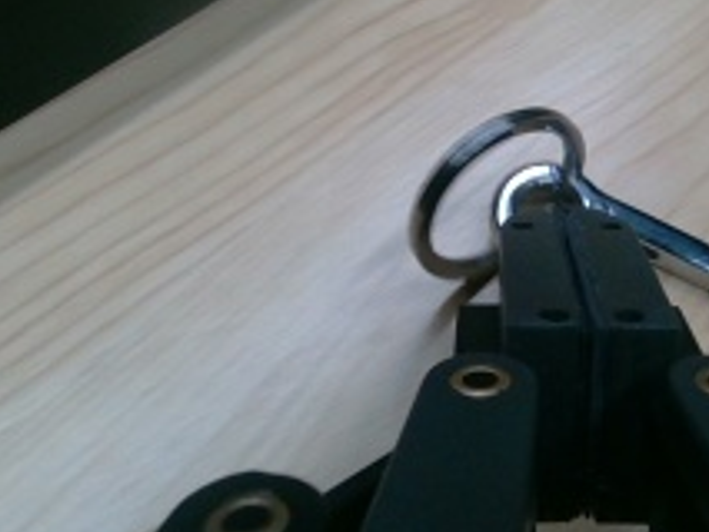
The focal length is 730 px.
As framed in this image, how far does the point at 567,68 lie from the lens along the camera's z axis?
0.429 ft

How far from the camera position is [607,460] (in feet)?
0.237

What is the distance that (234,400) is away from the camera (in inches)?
4.42

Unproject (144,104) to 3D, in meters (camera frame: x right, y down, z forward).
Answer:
(-0.038, -0.030, 0.141)

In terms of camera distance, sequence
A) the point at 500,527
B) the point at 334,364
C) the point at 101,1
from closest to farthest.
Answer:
the point at 500,527, the point at 334,364, the point at 101,1

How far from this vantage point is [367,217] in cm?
12.3

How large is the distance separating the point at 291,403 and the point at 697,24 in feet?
0.342

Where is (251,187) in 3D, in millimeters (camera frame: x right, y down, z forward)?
(-17, -14, 129)

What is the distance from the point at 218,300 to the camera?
0.394 feet

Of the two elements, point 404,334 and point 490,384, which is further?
point 404,334

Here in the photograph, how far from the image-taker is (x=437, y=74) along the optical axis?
0.442 feet

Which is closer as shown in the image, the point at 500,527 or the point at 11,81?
the point at 500,527

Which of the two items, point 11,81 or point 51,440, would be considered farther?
point 11,81

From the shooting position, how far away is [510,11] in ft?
0.457

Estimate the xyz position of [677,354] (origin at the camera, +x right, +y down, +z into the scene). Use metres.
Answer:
(0.033, 0.009, 0.069)

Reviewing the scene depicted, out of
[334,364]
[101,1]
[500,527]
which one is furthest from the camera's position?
[101,1]

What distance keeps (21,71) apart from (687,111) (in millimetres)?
118

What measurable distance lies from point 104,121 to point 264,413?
0.212 ft

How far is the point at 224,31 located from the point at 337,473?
8.9 cm

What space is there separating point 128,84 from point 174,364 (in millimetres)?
58

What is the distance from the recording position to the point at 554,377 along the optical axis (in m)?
0.072

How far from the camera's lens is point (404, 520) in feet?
0.173

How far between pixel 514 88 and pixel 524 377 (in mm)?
79
